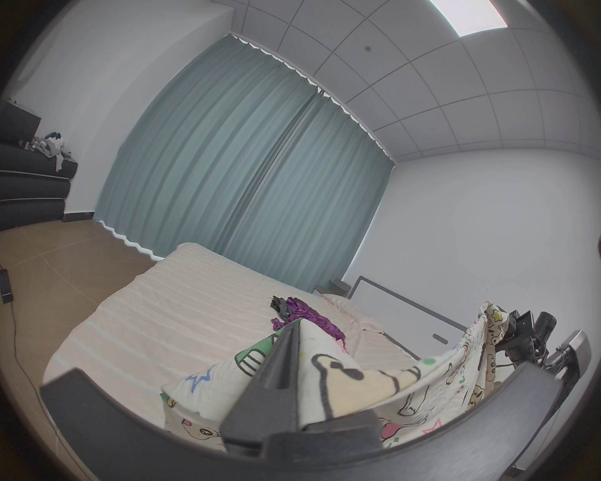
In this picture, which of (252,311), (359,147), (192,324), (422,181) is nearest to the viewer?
(192,324)

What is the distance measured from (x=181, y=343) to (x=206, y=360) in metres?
0.093

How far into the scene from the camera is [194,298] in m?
0.623

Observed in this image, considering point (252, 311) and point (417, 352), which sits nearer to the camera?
point (252, 311)

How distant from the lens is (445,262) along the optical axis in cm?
124.9

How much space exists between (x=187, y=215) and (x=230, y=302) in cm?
124.9

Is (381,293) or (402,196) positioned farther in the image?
(402,196)

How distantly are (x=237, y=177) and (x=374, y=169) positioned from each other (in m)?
2.019

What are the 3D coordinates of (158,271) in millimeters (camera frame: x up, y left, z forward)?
(-150, 685, 630)

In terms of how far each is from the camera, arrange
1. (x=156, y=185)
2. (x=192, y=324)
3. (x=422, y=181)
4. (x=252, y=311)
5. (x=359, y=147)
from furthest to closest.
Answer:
(x=359, y=147) > (x=422, y=181) > (x=156, y=185) > (x=252, y=311) > (x=192, y=324)

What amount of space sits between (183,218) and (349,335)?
6.244ft

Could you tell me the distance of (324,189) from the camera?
202.8 centimetres

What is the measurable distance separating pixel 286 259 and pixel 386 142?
2397 mm

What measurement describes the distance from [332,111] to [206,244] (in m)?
2.381

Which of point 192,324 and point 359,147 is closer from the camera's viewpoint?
point 192,324

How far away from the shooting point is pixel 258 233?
70.89 inches

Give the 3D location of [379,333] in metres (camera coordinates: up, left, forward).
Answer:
(-0.933, -0.793, 1.376)

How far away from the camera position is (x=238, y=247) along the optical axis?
1.738 metres

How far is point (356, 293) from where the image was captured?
204.5cm

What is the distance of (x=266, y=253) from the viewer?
6.160 ft

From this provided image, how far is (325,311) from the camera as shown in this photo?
4.614ft

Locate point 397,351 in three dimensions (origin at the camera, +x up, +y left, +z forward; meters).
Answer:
(-0.965, -0.849, 1.096)

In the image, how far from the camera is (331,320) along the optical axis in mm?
1230
